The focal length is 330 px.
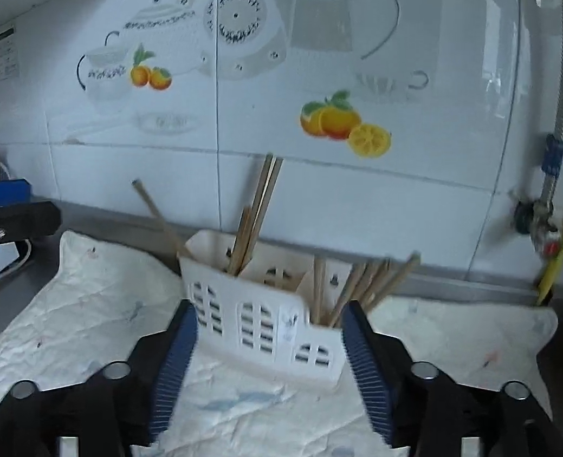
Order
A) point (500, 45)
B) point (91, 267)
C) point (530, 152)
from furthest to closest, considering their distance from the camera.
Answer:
1. point (91, 267)
2. point (530, 152)
3. point (500, 45)

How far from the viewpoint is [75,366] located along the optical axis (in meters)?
0.338

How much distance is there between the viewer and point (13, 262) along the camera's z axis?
19.80 inches

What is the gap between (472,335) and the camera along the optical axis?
0.371 meters

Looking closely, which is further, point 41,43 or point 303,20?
point 41,43

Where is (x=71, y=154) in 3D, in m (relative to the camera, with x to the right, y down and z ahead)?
(-0.339, -0.119, 0.453)

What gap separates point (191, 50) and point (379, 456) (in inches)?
19.26

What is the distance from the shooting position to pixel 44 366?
326 millimetres

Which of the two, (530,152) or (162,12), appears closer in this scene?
(530,152)

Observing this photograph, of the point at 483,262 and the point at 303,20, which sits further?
the point at 483,262

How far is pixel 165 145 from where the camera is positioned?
403 millimetres

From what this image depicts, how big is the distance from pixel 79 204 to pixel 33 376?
0.302 meters

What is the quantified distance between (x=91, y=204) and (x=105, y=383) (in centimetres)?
51.0

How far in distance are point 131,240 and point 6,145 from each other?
1.260 ft

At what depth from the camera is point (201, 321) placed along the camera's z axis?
1.215 feet

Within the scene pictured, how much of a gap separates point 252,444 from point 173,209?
31.8 cm

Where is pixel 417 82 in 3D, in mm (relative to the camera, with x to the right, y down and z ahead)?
(140, -148, 296)

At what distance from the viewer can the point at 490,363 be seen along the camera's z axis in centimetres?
36.5

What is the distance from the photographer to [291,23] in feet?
0.982

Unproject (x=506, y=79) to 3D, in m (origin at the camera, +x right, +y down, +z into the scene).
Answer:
(0.237, -0.153, 0.264)

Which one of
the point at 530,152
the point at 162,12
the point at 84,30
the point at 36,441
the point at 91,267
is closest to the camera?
the point at 36,441

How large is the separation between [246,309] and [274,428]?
0.133 meters

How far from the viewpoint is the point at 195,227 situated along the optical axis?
45.0 centimetres
